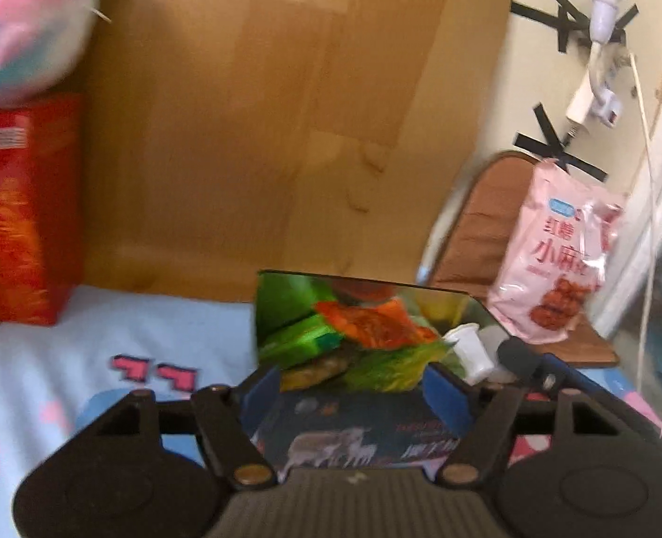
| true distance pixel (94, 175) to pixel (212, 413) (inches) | 12.9 |
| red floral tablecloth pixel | No red floral tablecloth visible. |
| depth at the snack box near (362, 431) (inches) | 7.7 |
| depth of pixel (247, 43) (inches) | 10.4 |
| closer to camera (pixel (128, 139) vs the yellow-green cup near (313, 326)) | Not visible. |
